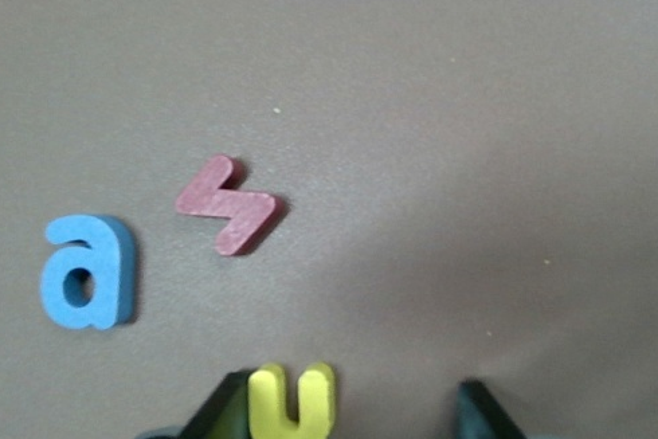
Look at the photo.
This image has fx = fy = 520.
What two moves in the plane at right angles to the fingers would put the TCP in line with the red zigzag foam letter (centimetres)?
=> left 3.7, up 6.2
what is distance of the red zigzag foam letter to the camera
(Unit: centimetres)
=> 14.9
